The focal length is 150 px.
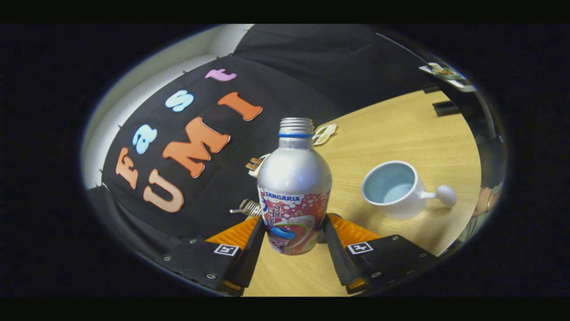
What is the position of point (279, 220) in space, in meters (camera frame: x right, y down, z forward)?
(-0.006, 0.046, 0.102)

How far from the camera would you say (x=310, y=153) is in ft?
0.326

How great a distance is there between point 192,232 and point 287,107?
95.8 centimetres

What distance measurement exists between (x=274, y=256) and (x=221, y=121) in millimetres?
665

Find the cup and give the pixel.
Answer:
(394, 189)

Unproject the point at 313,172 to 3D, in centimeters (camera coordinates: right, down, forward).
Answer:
(1.6, 0.5, 9.2)

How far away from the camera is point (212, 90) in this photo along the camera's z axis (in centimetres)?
58.5

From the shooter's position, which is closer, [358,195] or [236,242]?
[236,242]

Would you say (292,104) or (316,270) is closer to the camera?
(316,270)

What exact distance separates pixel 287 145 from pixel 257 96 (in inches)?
27.57

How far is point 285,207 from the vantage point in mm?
95

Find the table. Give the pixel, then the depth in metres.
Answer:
[401,133], 0.228 metres

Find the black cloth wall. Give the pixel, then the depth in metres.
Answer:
(285, 80), 0.656 metres

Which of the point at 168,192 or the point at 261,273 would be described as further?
the point at 168,192

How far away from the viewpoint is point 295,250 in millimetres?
115

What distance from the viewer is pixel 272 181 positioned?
3.73 inches

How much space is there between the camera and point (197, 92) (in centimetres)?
56.2

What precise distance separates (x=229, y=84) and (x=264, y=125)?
340 mm

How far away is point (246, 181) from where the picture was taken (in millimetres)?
705

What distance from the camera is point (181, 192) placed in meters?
0.592
